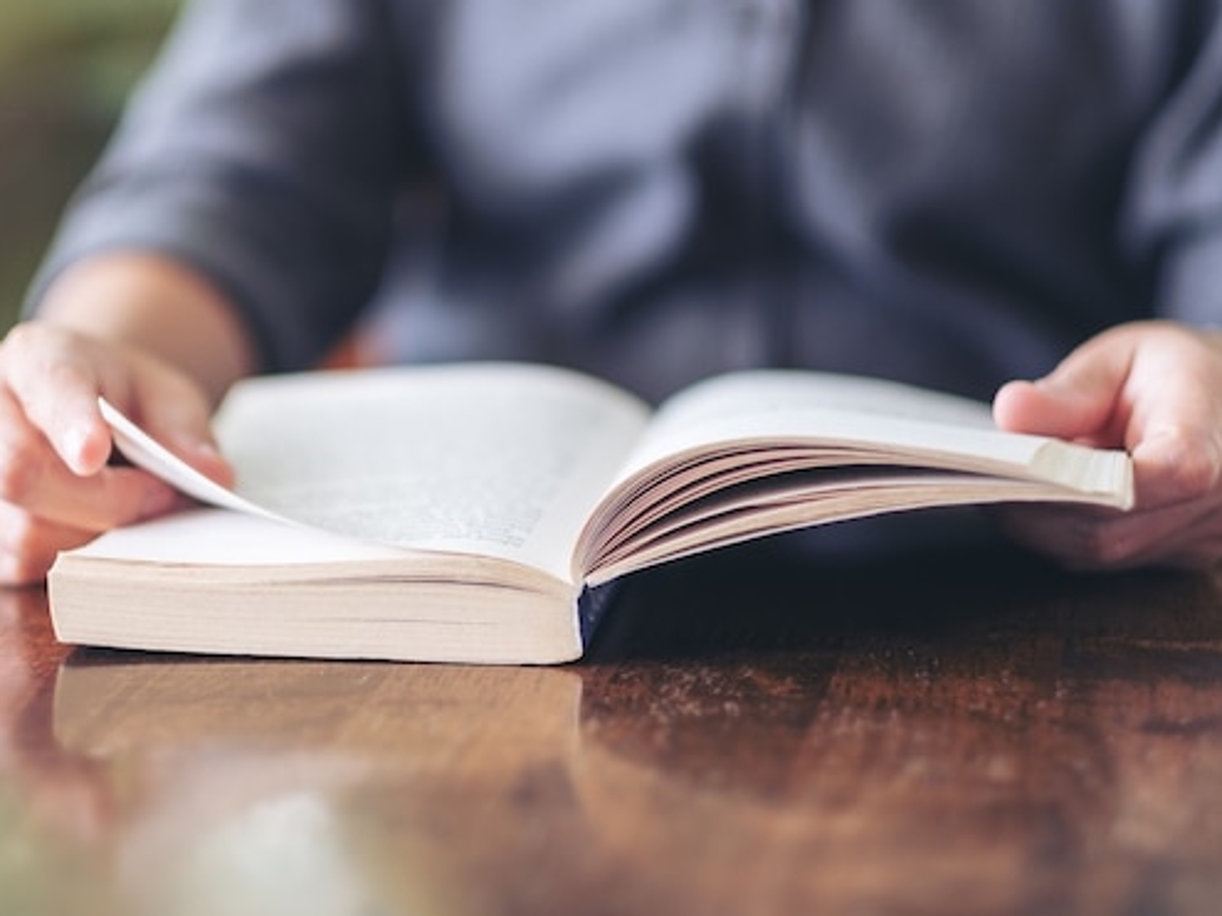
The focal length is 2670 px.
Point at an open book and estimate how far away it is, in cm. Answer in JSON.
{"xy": [517, 504], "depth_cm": 62.1}
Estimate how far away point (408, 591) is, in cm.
58.4
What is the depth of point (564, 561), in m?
0.583
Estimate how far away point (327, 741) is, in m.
0.548
